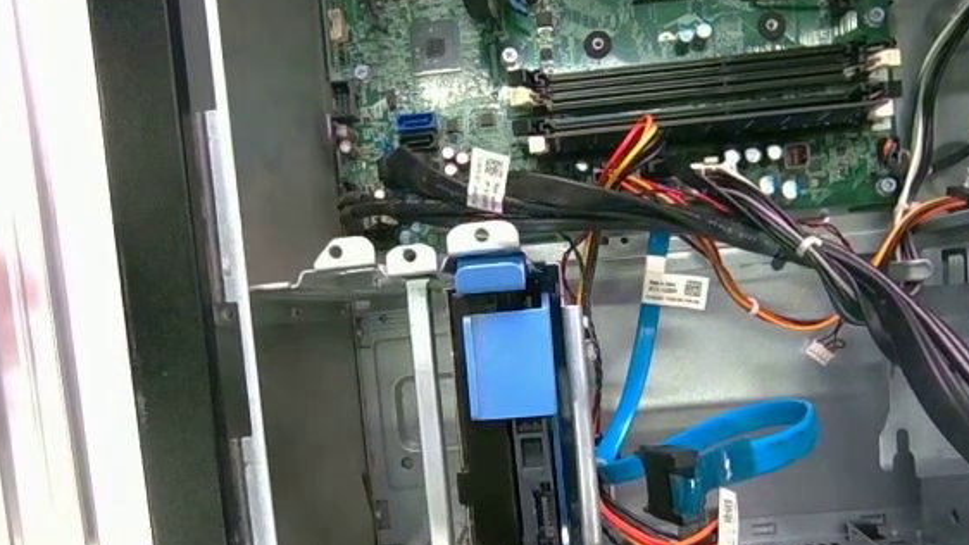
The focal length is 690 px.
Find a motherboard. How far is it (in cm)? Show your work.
Location: (519, 40)
Endpoints: (330, 64), (897, 64)
Span in the image = 897 - 330 = 567 px
True span ≈ 24.0 cm
Distance from the camera = focal length × true span / span in the image = 690 × 24.0 / 567 = 29.2 cm
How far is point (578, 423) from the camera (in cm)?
17.7
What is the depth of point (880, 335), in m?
0.227
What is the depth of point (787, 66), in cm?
28.9
